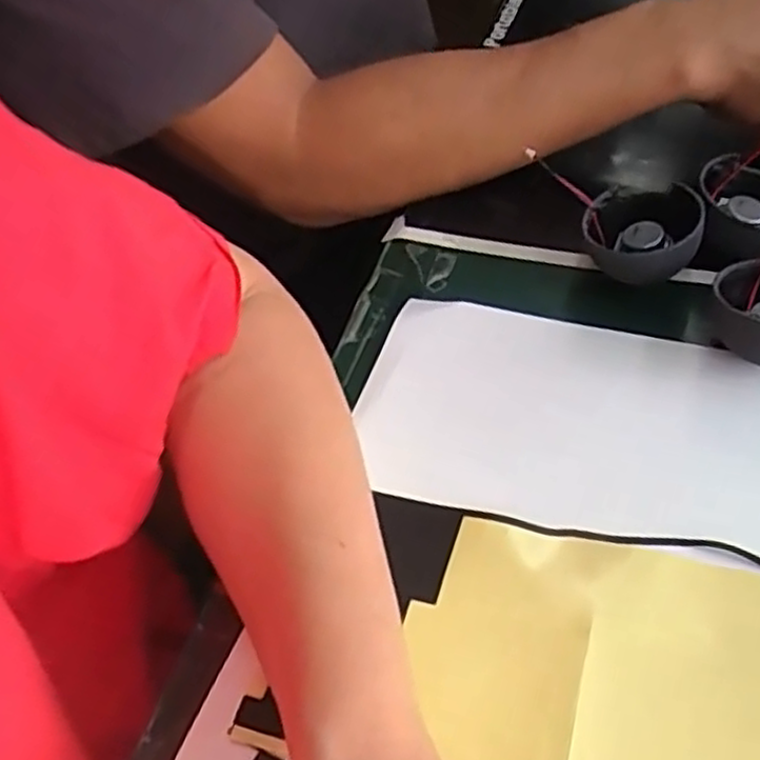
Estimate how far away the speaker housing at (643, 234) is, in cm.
40.6
